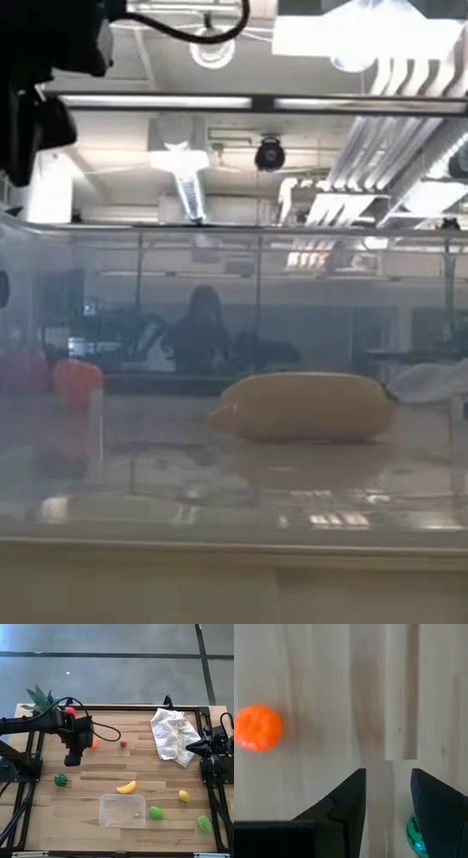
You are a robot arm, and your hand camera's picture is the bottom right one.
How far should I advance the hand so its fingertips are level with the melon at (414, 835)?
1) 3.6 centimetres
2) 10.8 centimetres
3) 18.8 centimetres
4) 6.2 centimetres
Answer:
2
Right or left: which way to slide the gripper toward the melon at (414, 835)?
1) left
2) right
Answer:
2
